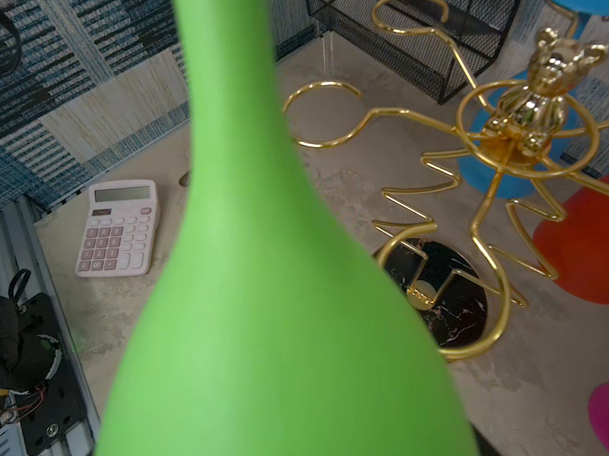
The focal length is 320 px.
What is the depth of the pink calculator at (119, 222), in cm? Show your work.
True size ≈ 14.8 cm
Edges: (111, 277), (127, 179)
Apparent size = √((127 - 111)² + (277 - 179)²) = 99 px
Distance = focal length × true size / apparent size = 320 × 14.8 / 99 = 47.8 cm
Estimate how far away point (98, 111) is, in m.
0.592
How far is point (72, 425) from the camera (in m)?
0.394
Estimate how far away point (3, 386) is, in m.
0.354
